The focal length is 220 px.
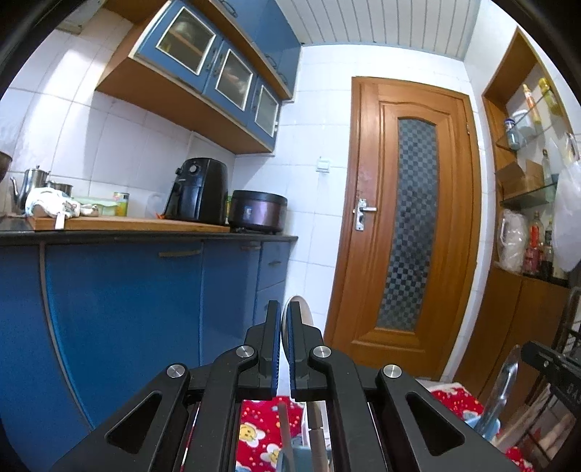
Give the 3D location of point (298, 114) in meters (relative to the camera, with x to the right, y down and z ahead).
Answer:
(0.083, -0.916, 1.328)

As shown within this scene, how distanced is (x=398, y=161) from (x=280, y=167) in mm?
738

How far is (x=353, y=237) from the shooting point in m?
1.224

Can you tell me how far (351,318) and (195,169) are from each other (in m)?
1.129

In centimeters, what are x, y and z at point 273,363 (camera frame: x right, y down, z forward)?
(-0.4, 4.1, 7.3)

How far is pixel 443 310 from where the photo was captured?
1.052 meters

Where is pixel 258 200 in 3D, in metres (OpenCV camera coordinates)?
(-0.139, -0.241, 1.104)

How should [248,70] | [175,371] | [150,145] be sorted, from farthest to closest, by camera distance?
[248,70]
[150,145]
[175,371]

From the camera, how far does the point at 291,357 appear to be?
0.263 feet

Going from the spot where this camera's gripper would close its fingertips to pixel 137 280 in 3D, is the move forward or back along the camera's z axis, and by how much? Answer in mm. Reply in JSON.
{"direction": "forward", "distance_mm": 294}

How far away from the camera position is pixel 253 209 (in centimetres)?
110.7

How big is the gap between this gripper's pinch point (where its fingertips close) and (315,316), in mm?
1289

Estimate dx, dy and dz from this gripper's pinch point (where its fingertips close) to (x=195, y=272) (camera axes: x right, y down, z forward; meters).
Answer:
(-0.264, 0.033, 0.488)

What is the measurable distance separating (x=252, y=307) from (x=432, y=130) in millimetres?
1455

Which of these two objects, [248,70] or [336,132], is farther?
[336,132]

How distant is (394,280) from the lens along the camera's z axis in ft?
3.823

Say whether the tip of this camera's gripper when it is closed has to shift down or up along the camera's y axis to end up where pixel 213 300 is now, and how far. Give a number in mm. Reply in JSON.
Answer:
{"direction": "down", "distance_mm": 141}

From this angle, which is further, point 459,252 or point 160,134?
point 459,252

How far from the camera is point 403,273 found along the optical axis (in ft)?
3.769

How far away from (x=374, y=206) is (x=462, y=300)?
2.611 ft

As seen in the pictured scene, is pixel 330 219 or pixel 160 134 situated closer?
pixel 160 134

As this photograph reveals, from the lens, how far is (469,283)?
3.245 feet

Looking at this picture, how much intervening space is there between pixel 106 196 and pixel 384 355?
5.476 feet

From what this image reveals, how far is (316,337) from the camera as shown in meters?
0.089

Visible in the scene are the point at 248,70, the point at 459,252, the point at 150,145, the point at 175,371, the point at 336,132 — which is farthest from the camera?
the point at 336,132

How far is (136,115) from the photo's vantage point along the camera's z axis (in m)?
0.711

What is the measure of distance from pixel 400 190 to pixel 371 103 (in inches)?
23.79
